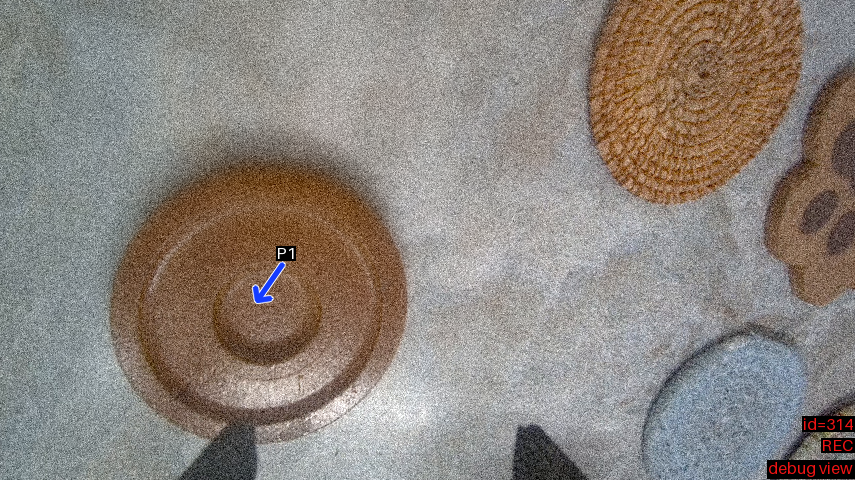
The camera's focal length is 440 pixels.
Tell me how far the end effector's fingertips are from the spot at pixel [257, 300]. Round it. 10 cm
